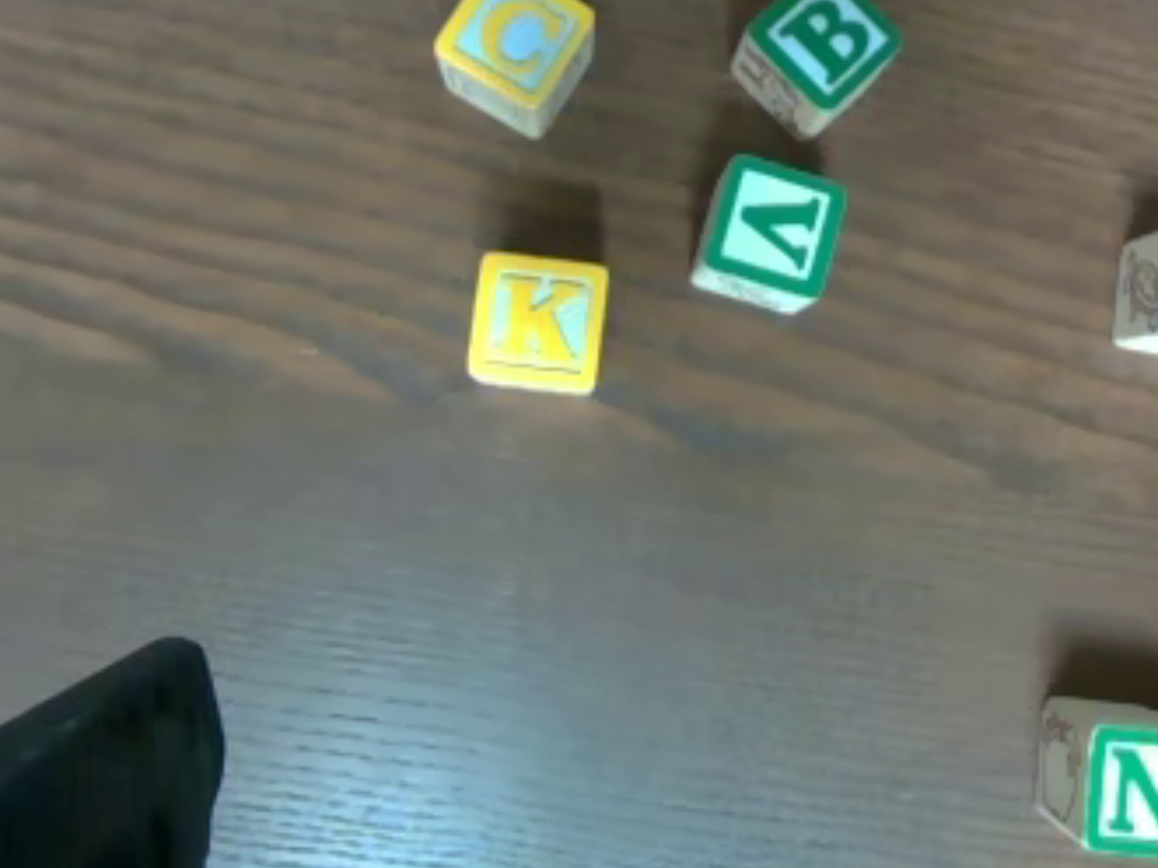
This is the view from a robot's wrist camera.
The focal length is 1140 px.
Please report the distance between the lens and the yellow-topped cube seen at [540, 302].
27 centimetres.
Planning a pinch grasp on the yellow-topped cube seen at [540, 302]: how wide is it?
3 centimetres.
